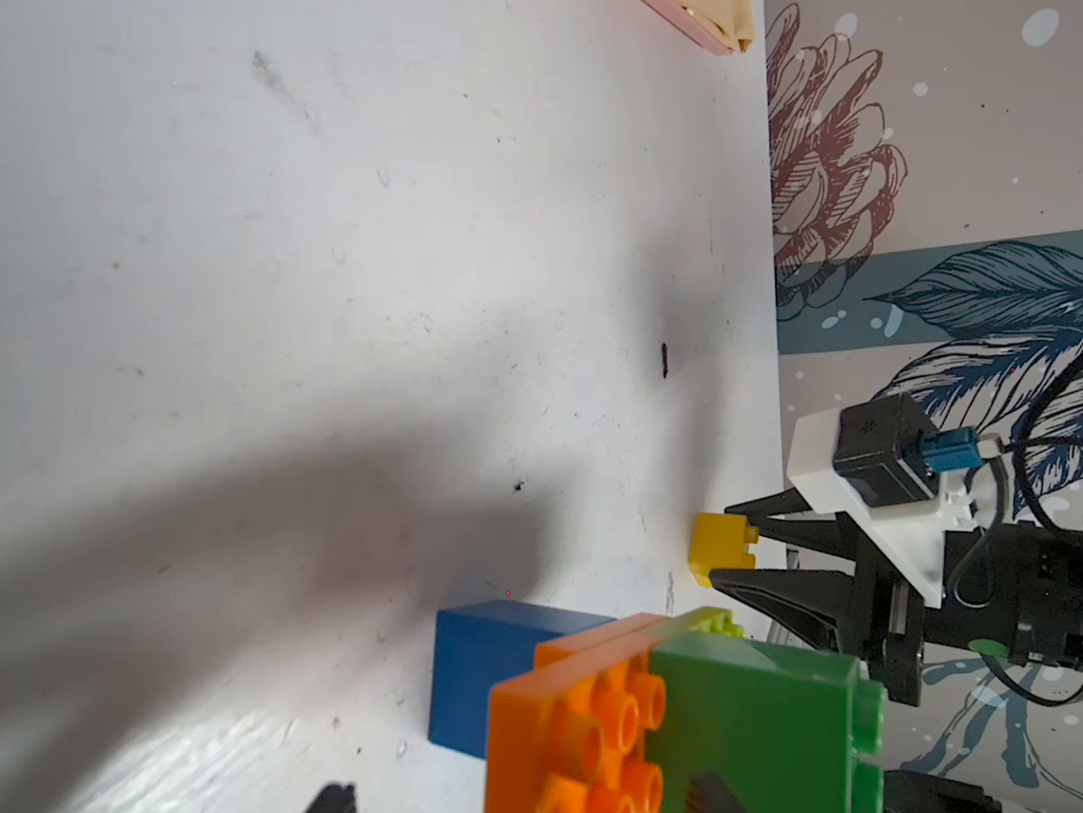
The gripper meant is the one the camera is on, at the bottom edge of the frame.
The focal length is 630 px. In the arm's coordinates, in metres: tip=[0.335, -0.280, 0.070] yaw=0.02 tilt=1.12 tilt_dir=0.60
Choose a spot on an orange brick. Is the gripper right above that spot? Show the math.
Orange brick: pixel (554, 771)
Going straight down, the gripper lands at: (516, 803)
Error right in the image ≈ 0.004 m
Error up in the image ≈ 0.004 m
Image right, in the arm's axes = (cos(yaw), sin(yaw)) = (cos(0.02), sin(0.02)) = (1.000, 0.020)
Image up, in the arm's axes = (-sin(yaw), cos(yaw)) = (-0.020, 1.000)
Move = error right × image right + error up × image up = 0.004 × (1.000, 0.020) + 0.004 × (-0.020, 1.000) = (0.004, 0.004) m
New position = tip + move = (0.335, -0.280) + (0.004, 0.004) = (0.339, -0.276) m
Length of the move = √(0.004² + 0.004²) = 0.006 m
Lined up (within 0.02 m)? 0.006 < 0.02, so yes
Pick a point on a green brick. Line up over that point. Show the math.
Green brick: pixel (756, 745)
Going straight down, the gripper lands at: (516, 803)
Error right in the image ≈ 0.042 m
Error up in the image ≈ -0.002 m
Image right, in the arm's axes = (cos(yaw), sin(yaw)) = (cos(0.02), sin(0.02)) = (1.000, 0.020)
Image up, in the arm's axes = (-sin(yaw), cos(yaw)) = (-0.020, 1.000)
Move = error right × image right + error up × image up = 0.042 × (1.000, 0.020) + (-0.002) × (-0.020, 1.000) = (0.042, -0.001) m
New position = tip + move = (0.335, -0.280) + (0.042, -0.001) = (0.377, -0.281) m
Length of the move = √(0.042² + (-0.001)²) = 0.042 m
Already lined up (within 0.02 m)? 0.042 ≥ 0.02, so no
